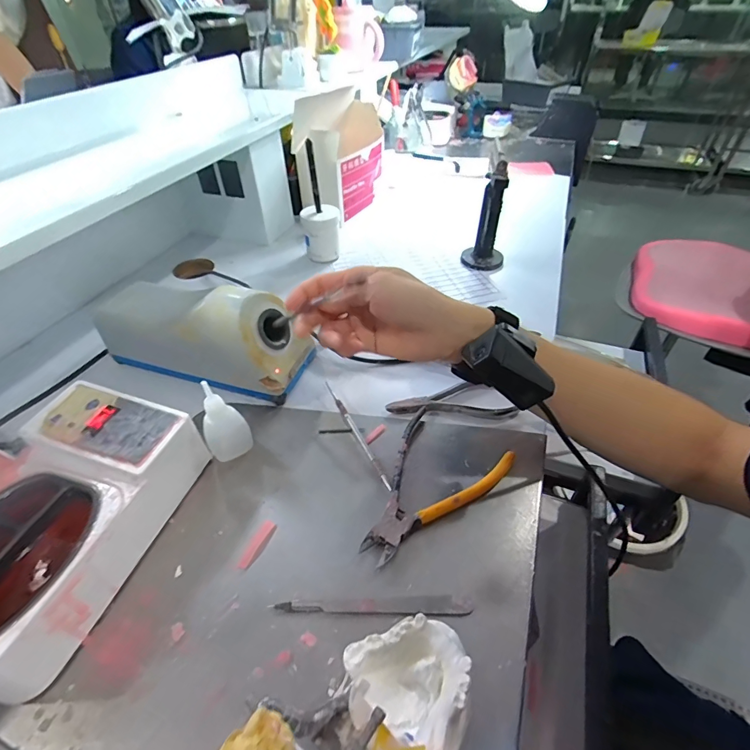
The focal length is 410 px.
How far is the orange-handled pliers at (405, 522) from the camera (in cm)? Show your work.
Opposite edges: (359, 551), (513, 452)
Real span parallel to the image plane ≈ 14.8 cm
Span in the image = √((513 - 359)² + (551 - 452)²) = 183 px
Distance from the camera = focal length · real span / span in the image = 410 · 14.8 / 183 = 33.2 cm
